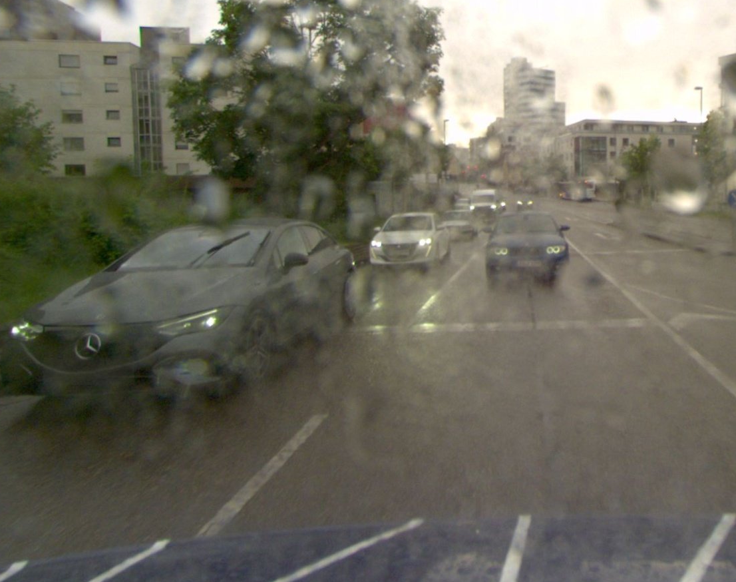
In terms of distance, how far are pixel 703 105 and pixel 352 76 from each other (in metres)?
35.1

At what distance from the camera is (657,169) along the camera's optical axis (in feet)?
173

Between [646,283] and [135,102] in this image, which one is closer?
[646,283]

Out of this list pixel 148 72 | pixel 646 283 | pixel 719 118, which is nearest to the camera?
pixel 646 283

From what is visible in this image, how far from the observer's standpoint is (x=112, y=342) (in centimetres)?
542

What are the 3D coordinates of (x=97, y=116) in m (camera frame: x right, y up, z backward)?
(-25.70, 17.80, -67.85)

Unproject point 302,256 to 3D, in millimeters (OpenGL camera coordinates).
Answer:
(-681, 432, -7682)

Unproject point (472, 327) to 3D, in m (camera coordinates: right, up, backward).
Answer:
(1.50, -0.52, -8.45)

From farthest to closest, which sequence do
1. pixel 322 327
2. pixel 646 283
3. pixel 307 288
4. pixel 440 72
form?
pixel 440 72, pixel 646 283, pixel 322 327, pixel 307 288

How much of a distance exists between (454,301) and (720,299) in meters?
4.53

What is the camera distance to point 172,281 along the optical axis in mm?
6757

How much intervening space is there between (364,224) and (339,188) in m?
1.91

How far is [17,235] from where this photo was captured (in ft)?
41.3

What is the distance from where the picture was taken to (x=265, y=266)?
25.0 feet

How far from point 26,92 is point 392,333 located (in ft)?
232

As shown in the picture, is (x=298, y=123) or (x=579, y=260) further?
(x=298, y=123)

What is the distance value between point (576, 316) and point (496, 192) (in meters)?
39.0

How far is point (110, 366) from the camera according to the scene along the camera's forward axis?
538 cm

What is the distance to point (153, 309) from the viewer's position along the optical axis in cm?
586

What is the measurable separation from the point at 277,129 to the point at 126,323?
17818mm

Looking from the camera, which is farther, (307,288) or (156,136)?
(156,136)

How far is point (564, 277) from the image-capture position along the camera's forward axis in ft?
41.2

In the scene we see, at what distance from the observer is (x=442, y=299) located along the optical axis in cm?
1095
